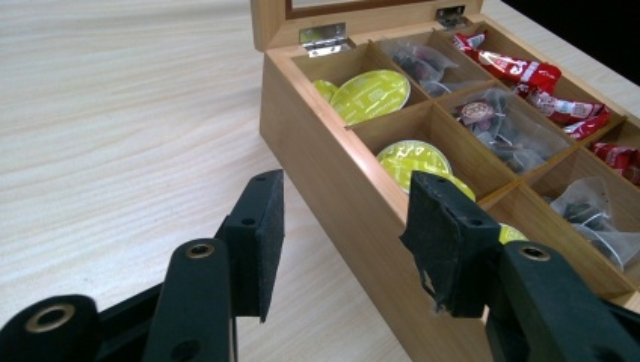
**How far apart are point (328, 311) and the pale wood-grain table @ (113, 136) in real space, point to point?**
about 195 mm

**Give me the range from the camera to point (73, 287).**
about 173 mm

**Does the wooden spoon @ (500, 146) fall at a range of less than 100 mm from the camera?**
wooden spoon not visible

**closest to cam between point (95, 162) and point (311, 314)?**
point (311, 314)

